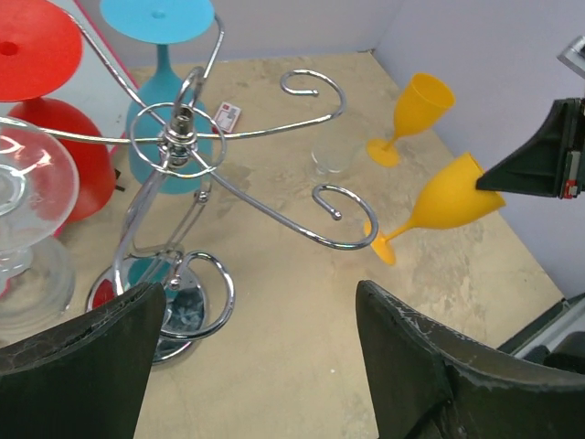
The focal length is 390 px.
the surface at <129, 59> to the surface at <366, 23> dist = 21.9 in
sensor-to-surface at <366, 23> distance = 36.7 in
viewer distance to the surface at <322, 363> = 20.7 in
